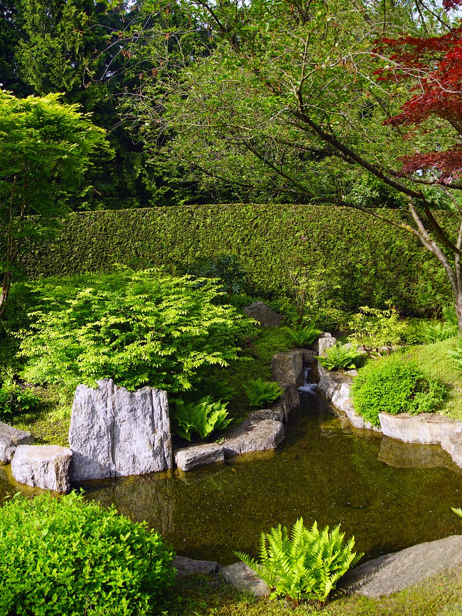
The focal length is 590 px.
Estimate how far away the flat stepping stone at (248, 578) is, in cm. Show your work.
Opposite edges: (228, 565), (265, 596)
Physical size: about 38.5 cm
Size in the image = sqrt((265 - 228)^2 + (596 - 565)^2) = 48 px
Distance = focal length * physical size / size in the image = 590 * 38.5 / 48 = 473.2 cm
